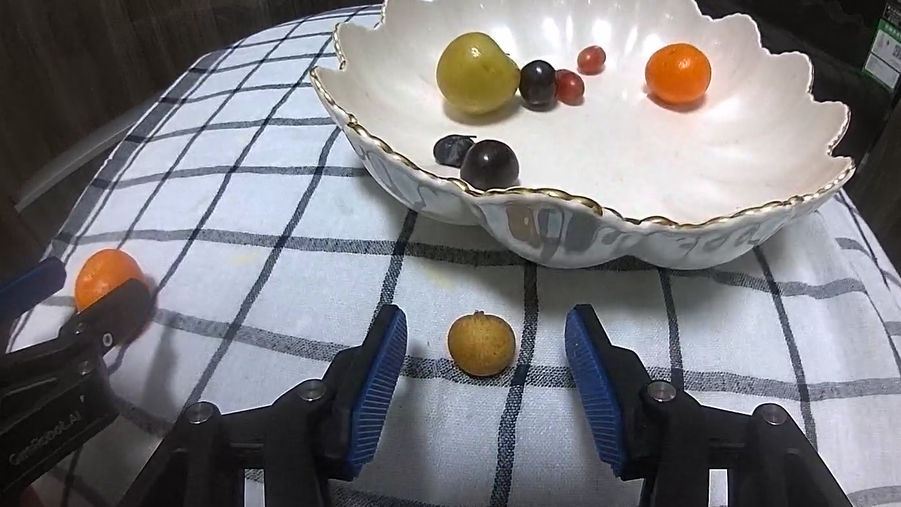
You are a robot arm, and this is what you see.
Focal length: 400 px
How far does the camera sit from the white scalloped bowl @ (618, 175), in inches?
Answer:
7.9 in
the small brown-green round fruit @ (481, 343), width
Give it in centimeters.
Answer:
2.3 cm
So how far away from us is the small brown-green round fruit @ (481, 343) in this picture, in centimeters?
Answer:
12.6 cm
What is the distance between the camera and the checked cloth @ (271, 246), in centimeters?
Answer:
17.8 cm
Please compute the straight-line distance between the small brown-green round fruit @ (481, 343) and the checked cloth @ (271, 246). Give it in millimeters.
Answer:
120 mm
